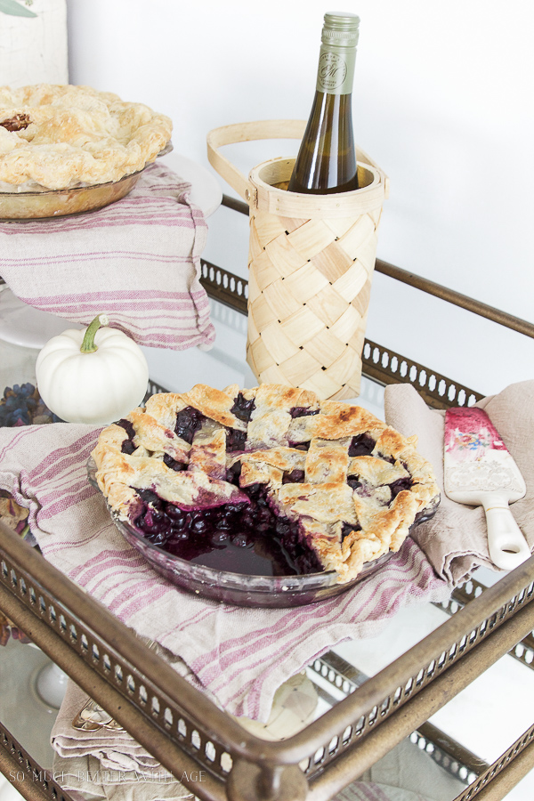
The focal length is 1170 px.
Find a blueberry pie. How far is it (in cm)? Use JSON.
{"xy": [263, 481], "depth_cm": 85.0}
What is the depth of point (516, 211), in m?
1.104
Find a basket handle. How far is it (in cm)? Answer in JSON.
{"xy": [253, 135], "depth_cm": 112.0}
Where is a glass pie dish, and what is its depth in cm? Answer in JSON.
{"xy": [234, 580], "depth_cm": 77.6}
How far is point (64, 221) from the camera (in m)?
1.038
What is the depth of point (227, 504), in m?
0.837
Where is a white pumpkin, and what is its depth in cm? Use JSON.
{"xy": [92, 374], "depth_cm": 98.9}
